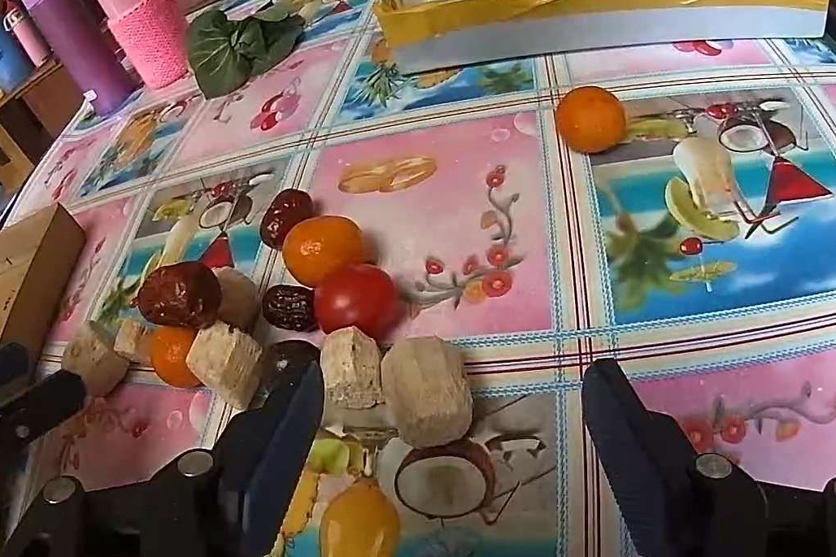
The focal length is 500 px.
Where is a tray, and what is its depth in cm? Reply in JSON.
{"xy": [605, 15], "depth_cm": 25.6}
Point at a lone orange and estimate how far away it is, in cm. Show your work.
Pixel: (590, 118)
Opposite edges: (591, 85), (591, 154)
Size in the image = 154 − 85 = 69 px
True size ≈ 3.1 cm
Distance from the camera = focal length × true size ÷ size in the image = 500 × 3.1 ÷ 69 = 22.5 cm
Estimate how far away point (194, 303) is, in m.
0.167
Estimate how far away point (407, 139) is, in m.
0.266
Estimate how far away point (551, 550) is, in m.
0.125
